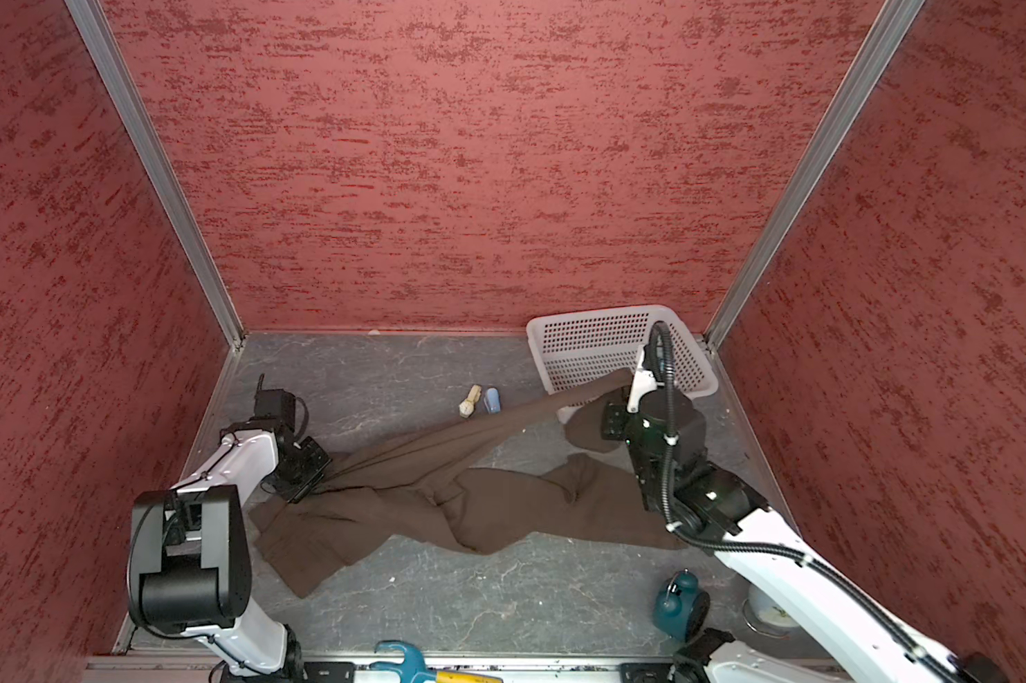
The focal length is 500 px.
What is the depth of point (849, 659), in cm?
44.6
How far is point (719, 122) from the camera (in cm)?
87.5
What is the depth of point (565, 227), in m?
1.031
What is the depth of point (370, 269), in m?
1.125
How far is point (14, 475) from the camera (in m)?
0.640
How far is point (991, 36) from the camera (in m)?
0.636
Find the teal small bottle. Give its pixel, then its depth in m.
(672, 608), 0.762 m
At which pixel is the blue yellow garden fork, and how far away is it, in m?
(412, 665), 0.769 m
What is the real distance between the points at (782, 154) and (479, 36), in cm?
60.3
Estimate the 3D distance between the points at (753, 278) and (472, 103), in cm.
73.3
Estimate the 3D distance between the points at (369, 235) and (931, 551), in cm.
106.9
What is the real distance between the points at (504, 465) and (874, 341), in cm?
65.6
